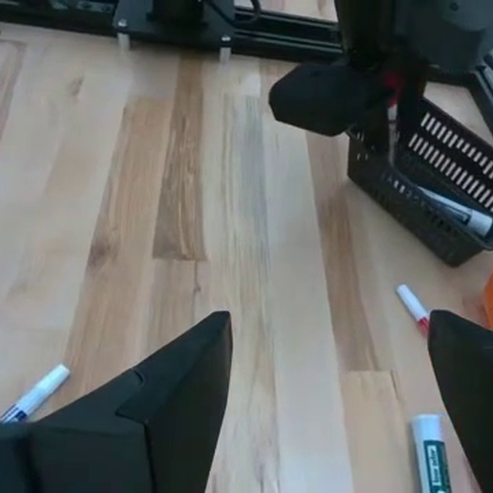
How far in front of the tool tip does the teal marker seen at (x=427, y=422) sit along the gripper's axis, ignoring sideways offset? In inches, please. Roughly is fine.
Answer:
Looks like 5 in.
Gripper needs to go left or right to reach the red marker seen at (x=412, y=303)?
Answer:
Looks like right.
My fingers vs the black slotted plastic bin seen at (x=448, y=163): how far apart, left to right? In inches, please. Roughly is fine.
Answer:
6 in right or so.
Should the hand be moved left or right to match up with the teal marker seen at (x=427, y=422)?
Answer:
Confirmed: right.
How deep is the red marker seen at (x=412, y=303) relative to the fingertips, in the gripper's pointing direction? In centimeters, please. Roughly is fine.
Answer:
21 cm more.
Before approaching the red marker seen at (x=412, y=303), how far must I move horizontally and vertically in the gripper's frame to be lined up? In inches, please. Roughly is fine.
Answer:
The sideways and vertical offset from the gripper's axis to the red marker seen at (x=412, y=303) is 3 in right and 4 in down.
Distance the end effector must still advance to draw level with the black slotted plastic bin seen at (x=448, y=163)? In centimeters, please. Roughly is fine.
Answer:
Approx. 34 cm.
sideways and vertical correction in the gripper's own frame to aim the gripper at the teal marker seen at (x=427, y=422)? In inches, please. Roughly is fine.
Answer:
It's 3 in right and 6 in down in the gripper's frame.
